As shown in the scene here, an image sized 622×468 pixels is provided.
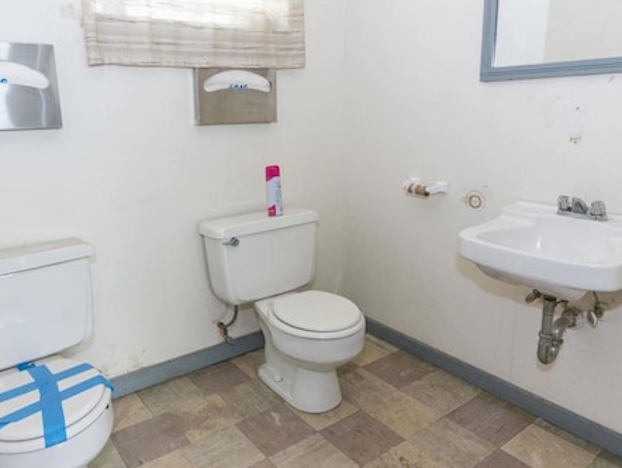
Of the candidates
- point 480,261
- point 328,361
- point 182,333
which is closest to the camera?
point 480,261

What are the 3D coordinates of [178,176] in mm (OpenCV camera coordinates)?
(-539, -234, 1976)

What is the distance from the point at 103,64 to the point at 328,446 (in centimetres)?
156

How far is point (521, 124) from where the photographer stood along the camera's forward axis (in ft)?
5.55

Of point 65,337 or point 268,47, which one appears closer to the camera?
point 65,337

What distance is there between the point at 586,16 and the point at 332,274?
5.33 ft

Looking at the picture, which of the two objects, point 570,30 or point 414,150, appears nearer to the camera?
point 570,30

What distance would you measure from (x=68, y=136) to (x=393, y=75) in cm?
133

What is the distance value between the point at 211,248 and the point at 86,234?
469mm

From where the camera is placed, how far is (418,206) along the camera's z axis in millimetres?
2132

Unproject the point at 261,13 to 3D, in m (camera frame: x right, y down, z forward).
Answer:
(-0.21, -0.92, 1.99)

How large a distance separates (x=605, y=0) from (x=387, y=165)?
1.04 metres

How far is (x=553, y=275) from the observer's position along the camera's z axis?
1.28 metres

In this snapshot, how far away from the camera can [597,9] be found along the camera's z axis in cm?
148

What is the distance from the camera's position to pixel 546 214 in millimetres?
1607

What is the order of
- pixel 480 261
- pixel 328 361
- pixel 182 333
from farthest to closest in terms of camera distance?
pixel 182 333 → pixel 328 361 → pixel 480 261

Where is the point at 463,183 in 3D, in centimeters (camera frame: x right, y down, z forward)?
(61, -20, 192)

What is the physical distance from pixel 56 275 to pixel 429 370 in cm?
157

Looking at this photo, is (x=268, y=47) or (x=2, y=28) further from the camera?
(x=268, y=47)

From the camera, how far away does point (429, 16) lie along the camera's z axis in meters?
1.91

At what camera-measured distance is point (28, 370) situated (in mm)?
1552

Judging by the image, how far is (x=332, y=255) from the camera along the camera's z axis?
259 centimetres

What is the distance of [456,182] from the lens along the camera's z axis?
76.6 inches
